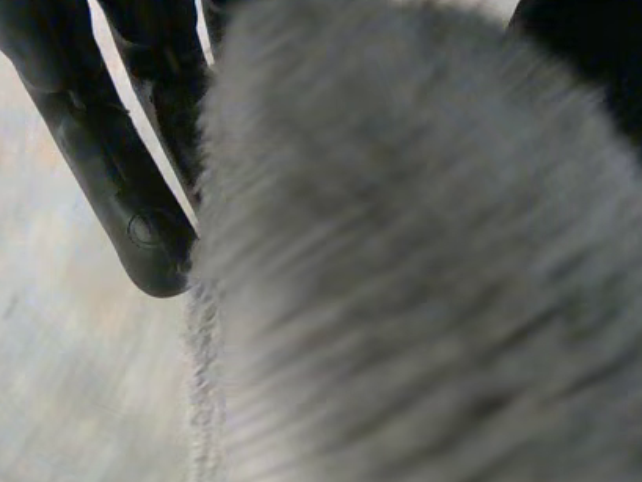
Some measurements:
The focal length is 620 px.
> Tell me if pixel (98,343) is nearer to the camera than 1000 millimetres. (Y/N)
Y
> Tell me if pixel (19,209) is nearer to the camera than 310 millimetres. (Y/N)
N
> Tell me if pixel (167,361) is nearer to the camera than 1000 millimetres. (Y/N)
Y
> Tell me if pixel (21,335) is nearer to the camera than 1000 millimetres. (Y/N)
Y
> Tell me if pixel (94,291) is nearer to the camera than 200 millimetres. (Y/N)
N
